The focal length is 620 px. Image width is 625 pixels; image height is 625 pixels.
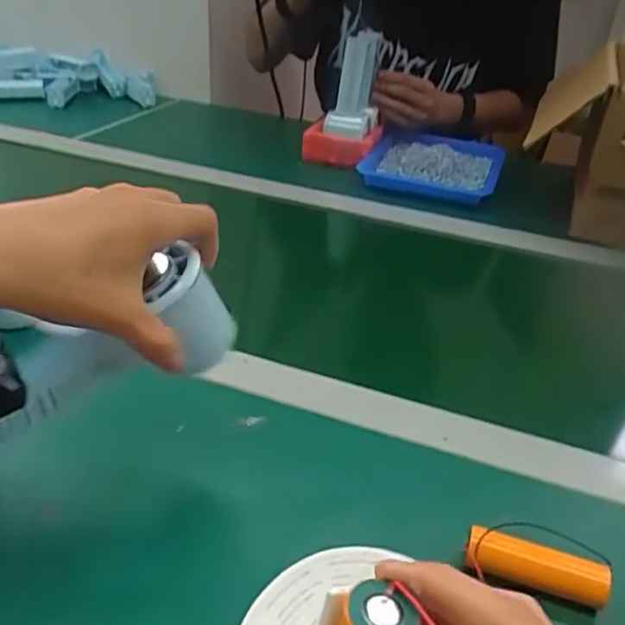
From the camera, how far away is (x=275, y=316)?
1.023 m

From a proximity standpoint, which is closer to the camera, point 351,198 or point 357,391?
point 357,391

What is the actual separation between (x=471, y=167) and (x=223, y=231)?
359 millimetres

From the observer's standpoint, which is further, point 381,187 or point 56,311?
point 381,187

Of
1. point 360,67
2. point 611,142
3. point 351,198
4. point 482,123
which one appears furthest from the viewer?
point 482,123

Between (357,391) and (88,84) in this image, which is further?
(88,84)

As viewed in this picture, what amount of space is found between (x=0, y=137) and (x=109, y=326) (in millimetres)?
731

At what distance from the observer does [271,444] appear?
1.365ft

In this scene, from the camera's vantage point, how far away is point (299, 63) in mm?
1152

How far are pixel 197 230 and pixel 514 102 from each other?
0.848 metres

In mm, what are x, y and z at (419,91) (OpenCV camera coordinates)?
(155, -320, 896)

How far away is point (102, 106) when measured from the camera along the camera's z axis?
1120 millimetres

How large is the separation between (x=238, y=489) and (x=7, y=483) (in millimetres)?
134

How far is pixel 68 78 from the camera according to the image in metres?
1.087

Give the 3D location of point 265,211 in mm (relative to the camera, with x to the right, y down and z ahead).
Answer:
(-60, -129, 789)

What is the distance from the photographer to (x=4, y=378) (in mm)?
255

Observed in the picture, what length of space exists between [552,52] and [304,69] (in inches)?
17.02

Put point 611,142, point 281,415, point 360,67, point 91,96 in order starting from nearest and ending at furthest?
1. point 281,415
2. point 611,142
3. point 360,67
4. point 91,96

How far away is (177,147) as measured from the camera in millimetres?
1077

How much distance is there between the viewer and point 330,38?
3.336 ft

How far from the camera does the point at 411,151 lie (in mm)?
835

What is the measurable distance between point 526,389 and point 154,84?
81.5 centimetres

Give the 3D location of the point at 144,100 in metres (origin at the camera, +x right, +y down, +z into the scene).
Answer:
(-0.283, -0.358, 1.043)
